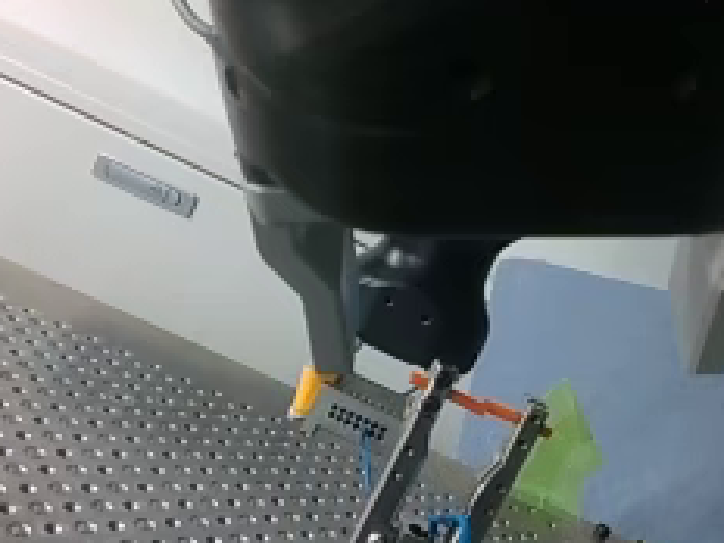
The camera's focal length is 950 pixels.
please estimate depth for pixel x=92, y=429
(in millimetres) 487 mm.
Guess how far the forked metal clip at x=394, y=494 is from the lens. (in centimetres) 23.7 cm.
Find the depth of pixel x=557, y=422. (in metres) 0.664 m.
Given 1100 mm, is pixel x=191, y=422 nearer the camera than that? Yes.
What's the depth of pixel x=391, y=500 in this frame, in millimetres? 237 mm.
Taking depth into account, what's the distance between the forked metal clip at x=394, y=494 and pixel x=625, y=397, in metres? 0.764 m.
